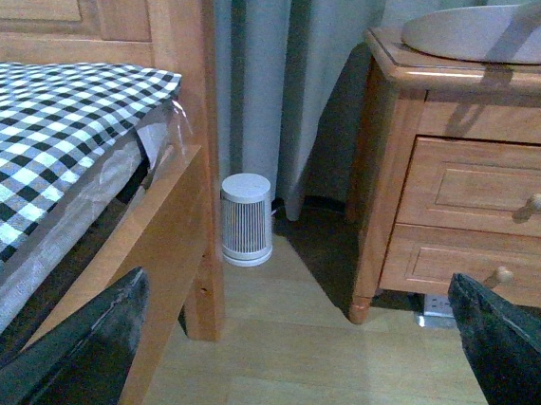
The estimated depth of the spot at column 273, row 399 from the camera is 628 mm.
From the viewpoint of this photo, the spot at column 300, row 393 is 639 mm away.
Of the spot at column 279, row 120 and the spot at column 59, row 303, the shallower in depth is the spot at column 59, row 303.
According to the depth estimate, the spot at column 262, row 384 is 651 mm from the camera.
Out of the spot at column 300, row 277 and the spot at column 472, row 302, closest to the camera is the spot at column 472, row 302.
